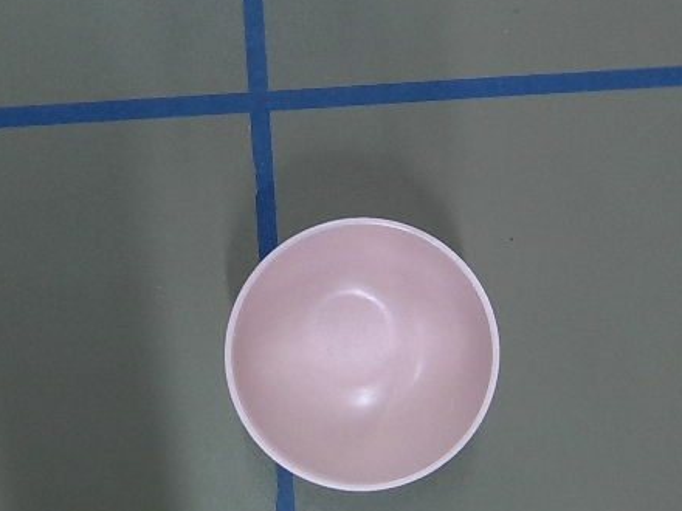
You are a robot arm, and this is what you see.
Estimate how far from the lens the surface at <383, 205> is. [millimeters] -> Approximately 385 millimetres.
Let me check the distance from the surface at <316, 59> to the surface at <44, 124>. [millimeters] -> Around 147 millimetres, point to point.
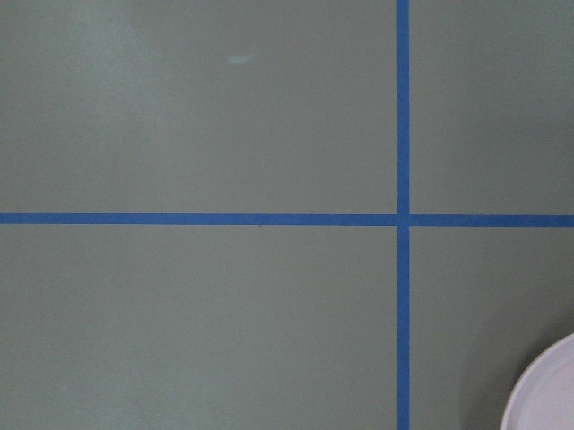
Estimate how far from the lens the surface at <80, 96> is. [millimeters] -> Approximately 384 millimetres.
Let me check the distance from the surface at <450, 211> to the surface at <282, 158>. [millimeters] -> Around 150 millimetres, point to point.
